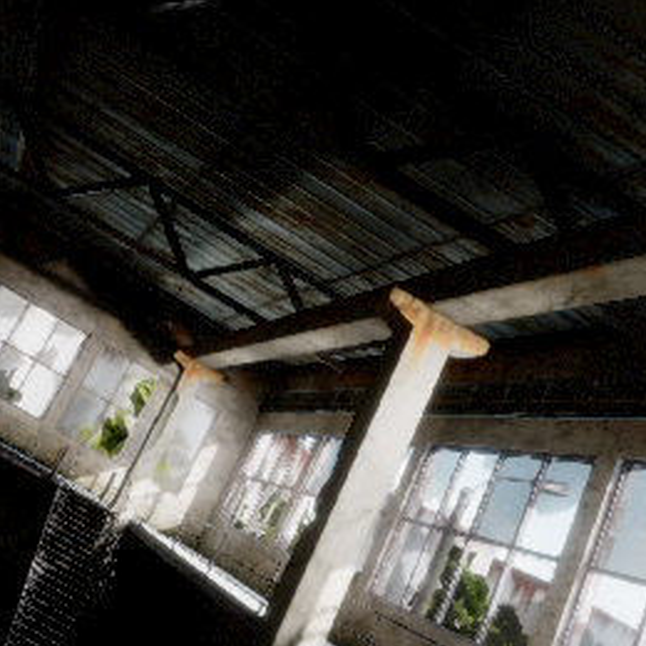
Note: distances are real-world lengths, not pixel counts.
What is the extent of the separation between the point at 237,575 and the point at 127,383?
5610 cm

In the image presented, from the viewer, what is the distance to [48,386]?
233 feet

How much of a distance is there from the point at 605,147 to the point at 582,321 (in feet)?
13.5

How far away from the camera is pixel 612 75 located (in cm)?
749

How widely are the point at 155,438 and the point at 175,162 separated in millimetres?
7152

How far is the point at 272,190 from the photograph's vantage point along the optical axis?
12.5 m

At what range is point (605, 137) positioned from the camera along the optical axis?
830 centimetres

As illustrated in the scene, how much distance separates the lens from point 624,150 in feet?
27.4

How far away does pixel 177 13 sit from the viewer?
9095 millimetres

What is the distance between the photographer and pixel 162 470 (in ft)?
142

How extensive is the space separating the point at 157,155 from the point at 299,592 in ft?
25.5

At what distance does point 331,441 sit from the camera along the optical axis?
17931mm

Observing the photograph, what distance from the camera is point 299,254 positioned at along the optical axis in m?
14.5

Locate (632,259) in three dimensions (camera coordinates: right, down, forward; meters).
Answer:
(2.19, -0.51, 6.59)

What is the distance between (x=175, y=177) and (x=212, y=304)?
6.79m

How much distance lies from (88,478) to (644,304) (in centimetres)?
1521

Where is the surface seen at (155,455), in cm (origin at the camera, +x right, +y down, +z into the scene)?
(-383, 294, 1766)

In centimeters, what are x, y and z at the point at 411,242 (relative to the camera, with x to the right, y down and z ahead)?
(115, -122, 1211)

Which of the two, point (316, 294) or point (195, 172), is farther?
point (316, 294)
